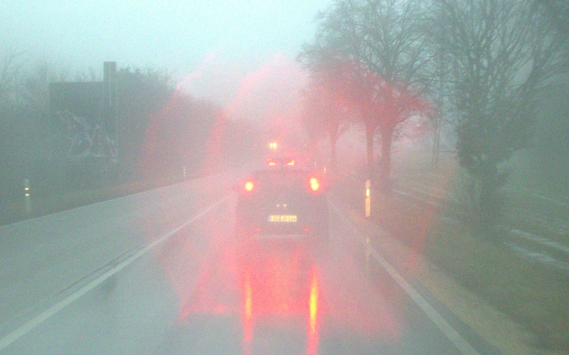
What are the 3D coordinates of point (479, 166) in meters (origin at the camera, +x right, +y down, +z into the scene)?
(5.43, -0.31, 35.52)

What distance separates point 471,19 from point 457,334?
75.0ft

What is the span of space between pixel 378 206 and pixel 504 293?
758 inches

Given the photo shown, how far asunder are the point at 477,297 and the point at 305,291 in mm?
7260

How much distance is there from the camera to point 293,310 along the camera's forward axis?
70.1 feet

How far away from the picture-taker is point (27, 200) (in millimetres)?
34105

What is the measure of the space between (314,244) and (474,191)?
15067mm

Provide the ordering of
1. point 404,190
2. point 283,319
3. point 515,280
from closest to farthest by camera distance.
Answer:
point 515,280 → point 283,319 → point 404,190

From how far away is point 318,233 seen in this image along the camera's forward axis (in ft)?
70.3

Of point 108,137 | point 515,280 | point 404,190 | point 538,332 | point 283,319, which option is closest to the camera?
point 538,332

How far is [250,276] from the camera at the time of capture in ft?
70.3

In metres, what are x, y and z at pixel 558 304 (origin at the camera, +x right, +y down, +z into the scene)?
(2.87, 1.32, 13.38)

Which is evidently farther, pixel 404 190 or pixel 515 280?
pixel 404 190

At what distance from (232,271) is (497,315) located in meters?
8.90

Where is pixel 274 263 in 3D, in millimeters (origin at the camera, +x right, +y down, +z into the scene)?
(-164, 1441, 21475)

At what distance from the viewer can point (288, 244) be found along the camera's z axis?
69.9 feet

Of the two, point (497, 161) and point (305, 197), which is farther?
point (497, 161)

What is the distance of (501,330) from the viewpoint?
11.8 m

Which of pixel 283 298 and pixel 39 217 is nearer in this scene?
pixel 283 298

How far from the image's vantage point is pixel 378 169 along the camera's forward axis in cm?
3390

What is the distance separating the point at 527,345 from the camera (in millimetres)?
10684

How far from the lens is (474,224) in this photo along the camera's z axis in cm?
3524

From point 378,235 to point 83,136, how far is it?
28.3 m
